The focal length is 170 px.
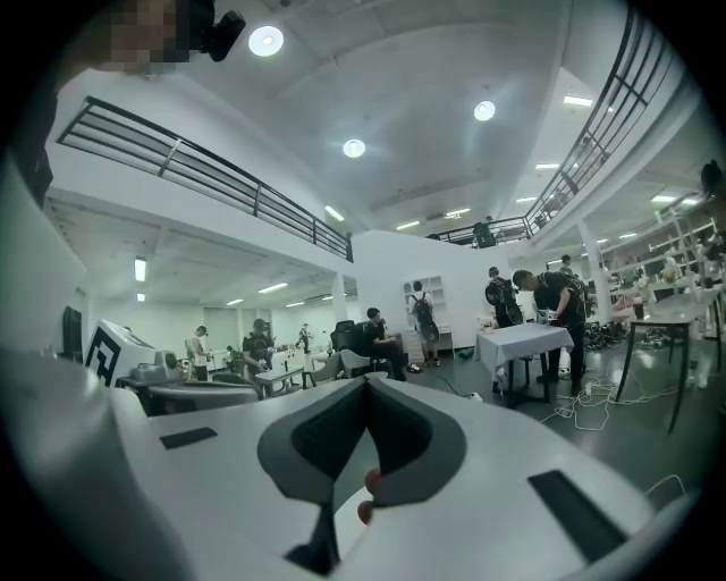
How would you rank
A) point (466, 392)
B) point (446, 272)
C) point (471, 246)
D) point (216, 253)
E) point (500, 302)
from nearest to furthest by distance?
1. point (466, 392)
2. point (216, 253)
3. point (500, 302)
4. point (446, 272)
5. point (471, 246)

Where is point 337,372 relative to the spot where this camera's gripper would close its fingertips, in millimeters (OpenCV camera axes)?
(-335, 978, 1847)

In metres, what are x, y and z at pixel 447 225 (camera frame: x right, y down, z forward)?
(4.585, -3.557, 8.640)

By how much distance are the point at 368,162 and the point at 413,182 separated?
2112 mm

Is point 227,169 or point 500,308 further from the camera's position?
point 500,308

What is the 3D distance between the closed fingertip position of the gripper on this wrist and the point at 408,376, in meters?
3.399

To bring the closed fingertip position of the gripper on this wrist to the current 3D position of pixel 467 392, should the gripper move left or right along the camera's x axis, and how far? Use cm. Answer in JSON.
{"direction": "right", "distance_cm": 140.9}

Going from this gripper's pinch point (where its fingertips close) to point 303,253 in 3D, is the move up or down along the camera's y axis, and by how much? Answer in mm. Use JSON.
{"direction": "up", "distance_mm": 764}

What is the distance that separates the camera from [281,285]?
14.880 feet

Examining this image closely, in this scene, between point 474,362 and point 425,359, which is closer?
point 474,362

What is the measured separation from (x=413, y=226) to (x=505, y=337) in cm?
885.5

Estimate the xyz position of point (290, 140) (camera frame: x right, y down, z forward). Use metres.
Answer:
(-1.987, -3.984, 3.476)

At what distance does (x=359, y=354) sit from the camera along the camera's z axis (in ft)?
9.604

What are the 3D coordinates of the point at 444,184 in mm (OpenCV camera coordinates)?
(3303, -4388, 6115)

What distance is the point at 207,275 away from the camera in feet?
10.279

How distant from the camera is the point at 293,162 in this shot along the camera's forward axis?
141.57 inches

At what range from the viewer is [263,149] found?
290.2 centimetres

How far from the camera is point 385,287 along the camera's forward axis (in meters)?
4.703

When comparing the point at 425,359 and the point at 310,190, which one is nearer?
the point at 425,359

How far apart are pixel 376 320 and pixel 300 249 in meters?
2.028

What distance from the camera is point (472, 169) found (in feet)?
17.027

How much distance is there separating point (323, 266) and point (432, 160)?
5322mm

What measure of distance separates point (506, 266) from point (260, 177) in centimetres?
634.5

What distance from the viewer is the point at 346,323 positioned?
2.860 metres

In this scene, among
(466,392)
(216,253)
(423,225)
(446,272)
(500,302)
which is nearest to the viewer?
(466,392)

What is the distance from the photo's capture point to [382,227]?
8642 millimetres

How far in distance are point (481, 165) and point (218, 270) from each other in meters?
9.043
